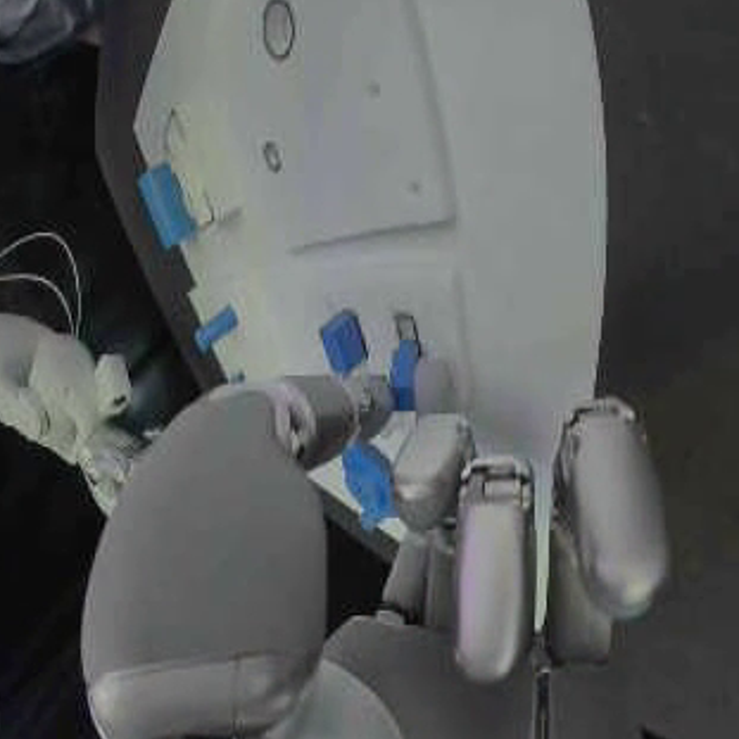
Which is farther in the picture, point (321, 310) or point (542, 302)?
point (321, 310)

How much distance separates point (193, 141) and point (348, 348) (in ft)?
0.483

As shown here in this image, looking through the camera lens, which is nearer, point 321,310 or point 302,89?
point 302,89

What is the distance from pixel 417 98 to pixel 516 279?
58mm

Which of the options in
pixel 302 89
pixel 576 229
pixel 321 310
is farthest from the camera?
pixel 321 310

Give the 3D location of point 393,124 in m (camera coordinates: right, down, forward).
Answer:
(0.008, -0.068, 0.101)

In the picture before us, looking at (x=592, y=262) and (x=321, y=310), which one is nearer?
(x=592, y=262)

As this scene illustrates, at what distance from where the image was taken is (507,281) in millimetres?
108

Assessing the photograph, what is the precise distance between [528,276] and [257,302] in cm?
19.9

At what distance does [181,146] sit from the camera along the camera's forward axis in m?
0.179

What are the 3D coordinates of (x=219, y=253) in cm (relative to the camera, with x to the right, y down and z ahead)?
(-12.4, -8.2, 25.2)

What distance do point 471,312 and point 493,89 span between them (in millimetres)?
66

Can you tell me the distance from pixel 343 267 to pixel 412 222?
2.07 inches

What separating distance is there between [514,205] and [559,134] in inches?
0.94

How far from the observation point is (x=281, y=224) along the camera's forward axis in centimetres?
16.8

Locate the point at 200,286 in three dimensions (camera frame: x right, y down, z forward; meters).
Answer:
(-0.178, -0.076, 0.316)

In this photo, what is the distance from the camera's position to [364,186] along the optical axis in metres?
0.121

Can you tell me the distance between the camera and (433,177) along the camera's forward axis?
102mm

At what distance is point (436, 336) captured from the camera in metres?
0.133

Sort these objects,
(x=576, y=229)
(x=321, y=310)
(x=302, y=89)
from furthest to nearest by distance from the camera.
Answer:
1. (x=321, y=310)
2. (x=302, y=89)
3. (x=576, y=229)

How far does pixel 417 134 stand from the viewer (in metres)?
0.098

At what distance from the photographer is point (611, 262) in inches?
3.18

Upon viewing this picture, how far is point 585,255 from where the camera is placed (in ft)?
0.280
